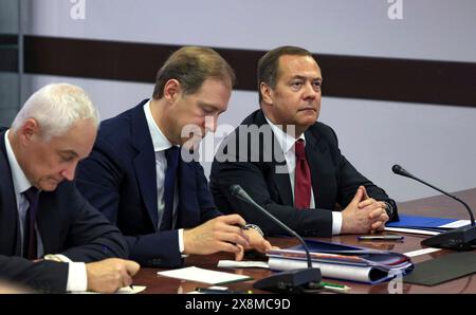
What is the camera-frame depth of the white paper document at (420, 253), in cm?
622.7
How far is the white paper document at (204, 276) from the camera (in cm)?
525.8
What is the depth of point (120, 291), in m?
4.887
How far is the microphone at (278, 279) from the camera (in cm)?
489.5
